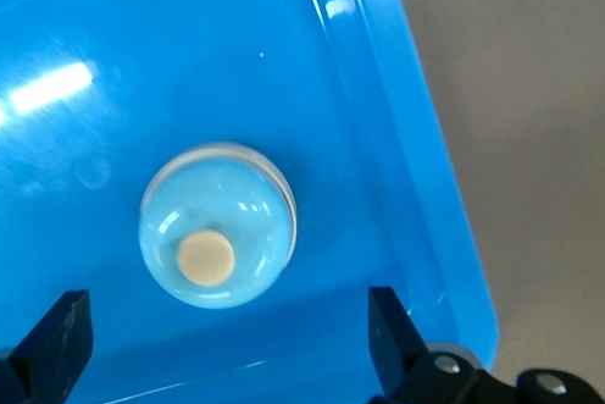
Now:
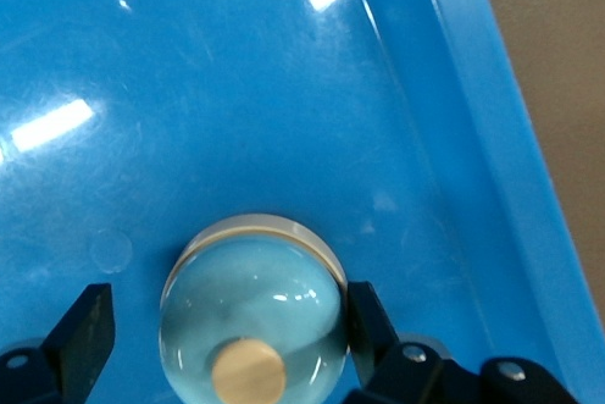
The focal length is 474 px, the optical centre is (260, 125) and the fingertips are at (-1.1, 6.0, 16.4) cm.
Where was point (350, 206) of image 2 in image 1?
[300, 149]
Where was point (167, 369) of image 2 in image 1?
[145, 259]
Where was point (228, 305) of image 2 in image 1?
[194, 209]
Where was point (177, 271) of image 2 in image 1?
[154, 184]
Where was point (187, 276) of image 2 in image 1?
[162, 189]
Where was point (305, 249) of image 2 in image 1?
[259, 171]
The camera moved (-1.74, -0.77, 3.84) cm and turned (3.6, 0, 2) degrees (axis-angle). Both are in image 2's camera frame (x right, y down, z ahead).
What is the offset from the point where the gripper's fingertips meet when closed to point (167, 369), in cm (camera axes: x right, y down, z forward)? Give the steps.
In image 1: (145, 259)
Lens distortion: small
Corrected for the turn = (145, 259) rotated by (-3.6, 0, -2) degrees = (148, 296)
Disparity in y = 296 - 369 = -73 px
Pixels from centre = 296 - 125 = 171 px
Depth = (focal length × move down - pixels from centre × move ahead) / disparity = (474 × (-0.77) - 171 × 3.84) / (-73) = (-364.98 - 656.64) / (-73) = -1021.62 / (-73) = 14.0 cm
Right of the camera = (x - centre x) × depth / focal length = (167 - 260) × 14.0 / 474 = -2.7 cm
Down from the camera = (y - centre y) × depth / focal length = (369 - 125) × 14.0 / 474 = 7.2 cm
Offset = (right, down, depth) - fingertips = (-2.7, 7.2, 14.0) - (-1.1, 6.0, 16.4) = (-1.6, 1.2, -2.4) cm
Would closing now pinch that exact spot? maybe
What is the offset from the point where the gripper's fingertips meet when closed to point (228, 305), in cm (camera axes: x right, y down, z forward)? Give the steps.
In image 1: (194, 209)
Lens distortion: small
Corrected for the turn = (194, 209) rotated by (-3.6, 0, -2) degrees = (197, 242)
Disparity in y = 242 - 305 = -63 px
Pixels from centre = 242 - 125 = 117 px
Depth = (focal length × move down - pixels from centre × move ahead) / disparity = (474 × (-0.77) - 117 × 3.84) / (-63) = (-364.98 - 449.28) / (-63) = -814.26 / (-63) = 12.9 cm
Right of the camera = (x - centre x) × depth / focal length = (228 - 260) × 12.9 / 474 = -0.9 cm
Down from the camera = (y - centre y) × depth / focal length = (305 - 125) × 12.9 / 474 = 4.9 cm
Offset = (right, down, depth) - fingertips = (-0.9, 4.9, 12.9) - (-1.1, 6.0, 16.4) = (0.2, -1.1, -3.5) cm
Would closing now pinch that exact spot? maybe
